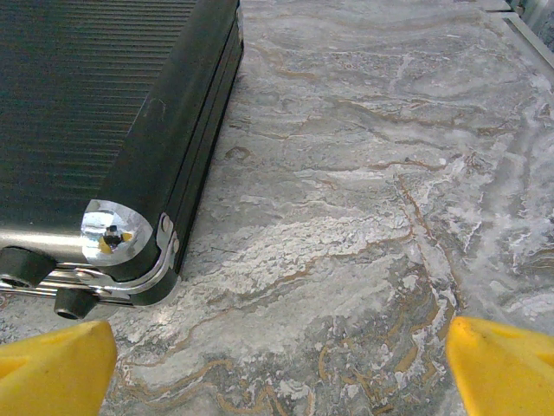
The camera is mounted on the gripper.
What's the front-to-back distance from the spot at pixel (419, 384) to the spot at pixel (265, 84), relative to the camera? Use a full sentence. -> Measured from the camera, the spot at pixel (265, 84) sits behind the spot at pixel (419, 384) by 11.8 cm.
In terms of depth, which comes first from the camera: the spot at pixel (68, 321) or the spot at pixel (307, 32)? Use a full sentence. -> The nearer to the camera, of the spot at pixel (68, 321) and the spot at pixel (307, 32), is the spot at pixel (68, 321).
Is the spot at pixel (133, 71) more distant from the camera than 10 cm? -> yep
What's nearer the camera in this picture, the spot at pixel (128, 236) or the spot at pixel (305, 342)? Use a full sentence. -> From the camera's viewpoint, the closer of the spot at pixel (128, 236) and the spot at pixel (305, 342) is the spot at pixel (128, 236).
